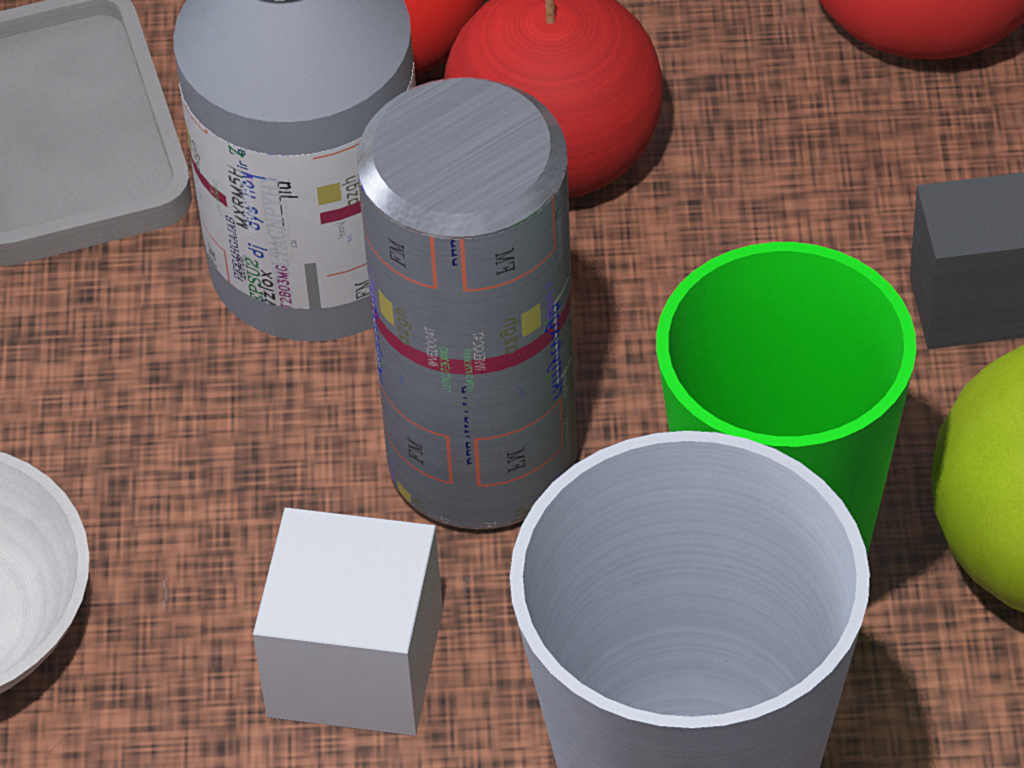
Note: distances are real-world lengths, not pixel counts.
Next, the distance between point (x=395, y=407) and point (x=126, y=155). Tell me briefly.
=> Somewhere around 161 mm.
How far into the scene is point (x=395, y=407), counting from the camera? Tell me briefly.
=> Approximately 990 mm.
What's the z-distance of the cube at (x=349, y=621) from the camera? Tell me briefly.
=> 955 mm.
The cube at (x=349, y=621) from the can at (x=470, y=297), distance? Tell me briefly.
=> 91 mm
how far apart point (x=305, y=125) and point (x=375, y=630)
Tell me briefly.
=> Around 139 mm.
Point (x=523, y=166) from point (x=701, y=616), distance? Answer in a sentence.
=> The distance is about 125 mm.
